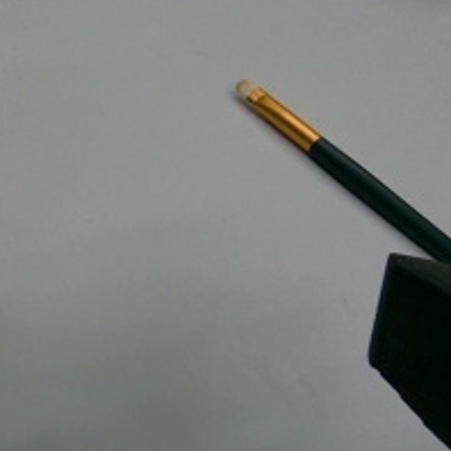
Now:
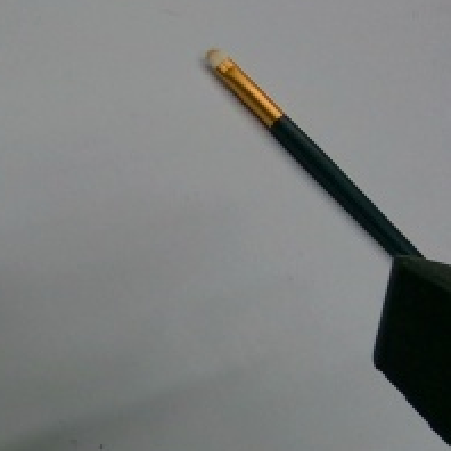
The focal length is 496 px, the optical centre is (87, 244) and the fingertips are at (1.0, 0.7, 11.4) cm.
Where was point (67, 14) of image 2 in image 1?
[93, 55]
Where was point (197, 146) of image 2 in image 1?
[230, 170]
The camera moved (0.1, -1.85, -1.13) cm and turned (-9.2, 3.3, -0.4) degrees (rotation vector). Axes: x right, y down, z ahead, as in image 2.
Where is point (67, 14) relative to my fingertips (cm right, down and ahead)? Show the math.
Same point in image 1: (93, 55)
Lens distortion: small
With the camera's turn undone = (93, 55) rotated by (9.2, -3.3, 0.4) degrees = (65, -43)
Parallax in y = -43 - 14 = -57 px
Pixels from centre = -43 - 244 = -287 px
Depth = (focal length * move down - pixels from centre * move ahead) / parallax = (496 * (-1.85) - (-287) * (-1.13)) / (-57) = (-917.6 - 324.31) / (-57) = -1241.91 / (-57) = 21.8 cm
Right of the camera = (x - centre x) * depth / focal length = (67 - 87) * 21.8 / 496 = -0.9 cm
Down from the camera = (y - centre y) * depth / focal length = (14 - 244) * 21.8 / 496 = -10.1 cm
Offset = (right, down, depth) - fingertips = (-0.9, -10.1, 21.8) - (1.0, 0.7, 11.4) = (-1.9, -10.8, 10.4) cm
Between the fingers? no
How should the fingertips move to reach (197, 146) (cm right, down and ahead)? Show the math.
Same point in image 1: (230, 170)
Lens distortion: small
With the camera's turn undone = (230, 170) rotated by (9.2, -3.3, 0.4) degrees = (205, 89)
Parallax in y = 89 - 146 = -57 px
Pixels from centre = 89 - 244 = -155 px
Depth = (focal length * move down - pixels from centre * move ahead) / parallax = (496 * (-1.85) - (-155) * (-1.13)) / (-57) = (-917.6 - 175.15) / (-57) = -1092.75 / (-57) = 19.2 cm
Right of the camera = (x - centre x) * depth / focal length = (197 - 87) * 19.2 / 496 = 4.3 cm
Down from the camera = (y - centre y) * depth / focal length = (146 - 244) * 19.2 / 496 = -3.8 cm
Offset = (right, down, depth) - fingertips = (4.3, -3.8, 19.2) - (1.0, 0.7, 11.4) = (3.3, -4.5, 7.8) cm
Between the fingers? no
